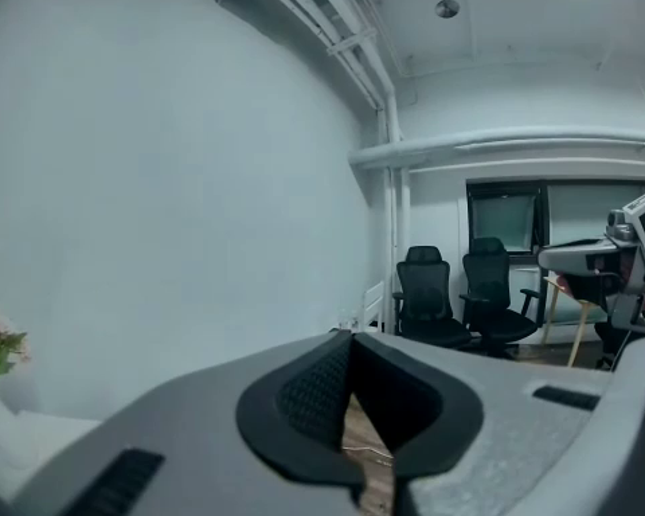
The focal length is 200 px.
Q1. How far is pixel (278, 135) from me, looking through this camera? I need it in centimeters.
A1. Close to 122 centimeters.

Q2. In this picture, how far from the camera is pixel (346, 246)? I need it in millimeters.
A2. Roughly 1983 millimeters.

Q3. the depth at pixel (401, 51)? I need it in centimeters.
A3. I'd estimate 153 centimeters.

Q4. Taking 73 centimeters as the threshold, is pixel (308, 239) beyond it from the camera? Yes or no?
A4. yes

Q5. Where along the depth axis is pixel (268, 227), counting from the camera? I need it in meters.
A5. Roughly 1.22 meters.

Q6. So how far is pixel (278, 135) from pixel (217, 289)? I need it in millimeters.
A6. Somewhere around 1035 millimeters.

